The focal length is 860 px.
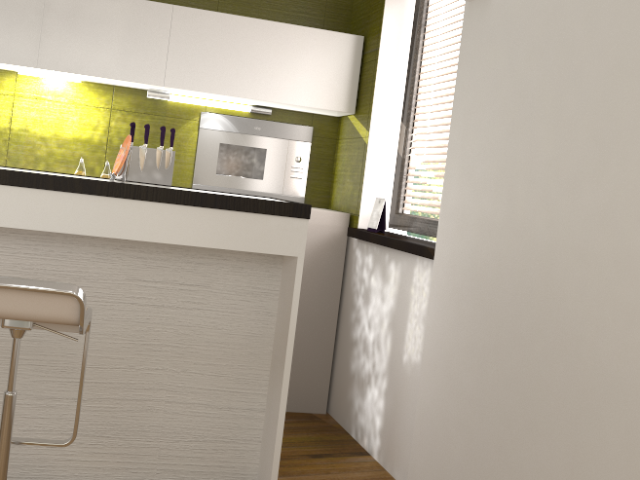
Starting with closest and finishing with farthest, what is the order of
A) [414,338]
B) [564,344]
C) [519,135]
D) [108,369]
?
[564,344] < [519,135] < [108,369] < [414,338]

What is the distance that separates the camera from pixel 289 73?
15.1ft

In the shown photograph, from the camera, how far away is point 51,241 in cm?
313

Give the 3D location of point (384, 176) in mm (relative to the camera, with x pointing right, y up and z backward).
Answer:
(339, 337, -4584)

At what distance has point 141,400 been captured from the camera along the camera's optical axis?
3275 millimetres

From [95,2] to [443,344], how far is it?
2507 millimetres

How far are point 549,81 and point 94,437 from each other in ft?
6.75

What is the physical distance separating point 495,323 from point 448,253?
449mm

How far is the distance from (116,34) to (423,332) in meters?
2.17

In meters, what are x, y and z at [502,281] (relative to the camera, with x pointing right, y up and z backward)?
(0.58, -0.13, -2.83)

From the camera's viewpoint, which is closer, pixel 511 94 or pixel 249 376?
pixel 511 94

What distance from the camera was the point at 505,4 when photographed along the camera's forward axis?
2.98m

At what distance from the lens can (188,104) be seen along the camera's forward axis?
4.81 meters

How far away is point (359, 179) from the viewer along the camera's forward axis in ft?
15.1

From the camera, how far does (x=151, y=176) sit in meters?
4.64

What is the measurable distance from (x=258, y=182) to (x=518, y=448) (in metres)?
2.67

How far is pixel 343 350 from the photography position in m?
4.60

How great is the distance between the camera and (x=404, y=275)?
3.90 meters

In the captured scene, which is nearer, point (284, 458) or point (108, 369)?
point (108, 369)

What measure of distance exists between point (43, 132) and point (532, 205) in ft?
9.60

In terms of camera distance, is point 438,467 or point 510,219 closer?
point 510,219

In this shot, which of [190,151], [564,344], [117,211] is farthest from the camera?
[190,151]

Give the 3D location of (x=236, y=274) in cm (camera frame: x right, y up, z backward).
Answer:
(-32, -13, -333)
